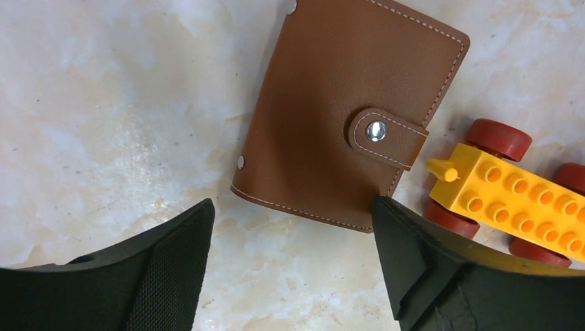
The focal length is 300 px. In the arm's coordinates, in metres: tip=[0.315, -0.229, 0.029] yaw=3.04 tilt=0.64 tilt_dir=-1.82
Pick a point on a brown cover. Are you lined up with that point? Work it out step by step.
Brown cover: pixel (366, 60)
Where the gripper would land if it went straight down: (297, 204)
Gap right in the picture ≈ 0.029 m
Gap up in the picture ≈ 0.067 m
Picture right, in the arm's axes = (cos(yaw), sin(yaw)) = (cos(3.04), sin(3.04)) = (-0.995, 0.101)
Picture up, in the arm's axes = (-sin(yaw), cos(yaw)) = (-0.101, -0.995)
Move = gap right · picture right + gap up · picture up = 0.029 · (-0.995, 0.101) + 0.067 · (-0.101, -0.995) = (-0.036, -0.064) m
Goal = tip + move = (0.315, -0.229) + (-0.036, -0.064) = (0.279, -0.293) m
Length of the move = √((-0.036)² + (-0.064)²) = 0.073 m
Lined up (within 0.02 m)? 0.073 ≥ 0.02, so no
